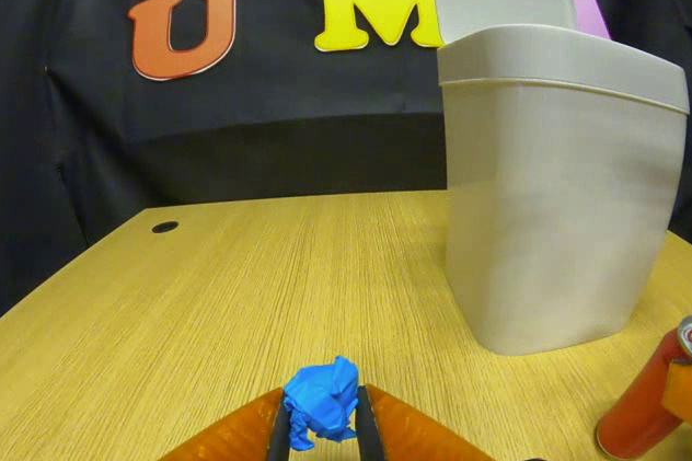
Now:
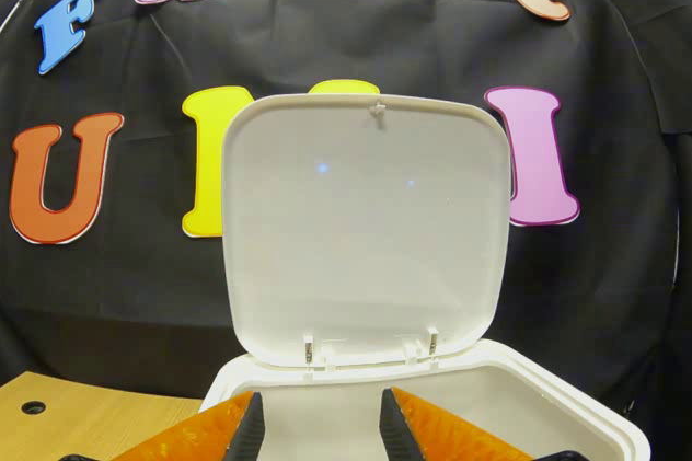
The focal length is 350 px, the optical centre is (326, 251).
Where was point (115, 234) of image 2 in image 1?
[248, 58]
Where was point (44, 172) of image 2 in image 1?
[168, 26]
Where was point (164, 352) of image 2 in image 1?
[297, 151]
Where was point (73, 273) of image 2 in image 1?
[208, 93]
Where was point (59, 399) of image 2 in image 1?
[189, 216]
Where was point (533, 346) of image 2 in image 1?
hidden
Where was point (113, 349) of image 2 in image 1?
[245, 161]
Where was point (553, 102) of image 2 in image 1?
out of view
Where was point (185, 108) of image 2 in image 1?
out of view
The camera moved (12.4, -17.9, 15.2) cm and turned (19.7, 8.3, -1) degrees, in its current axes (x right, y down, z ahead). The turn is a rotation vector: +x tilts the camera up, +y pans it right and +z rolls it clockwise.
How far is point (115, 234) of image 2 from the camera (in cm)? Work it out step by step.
Match in image 1: (248, 58)
Lens distortion: too large to triangulate
Estimated depth ≈ 53.2 cm
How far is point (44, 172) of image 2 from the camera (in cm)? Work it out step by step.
Match in image 1: (168, 26)
Lens distortion: too large to triangulate
Estimated depth ≈ 50.3 cm
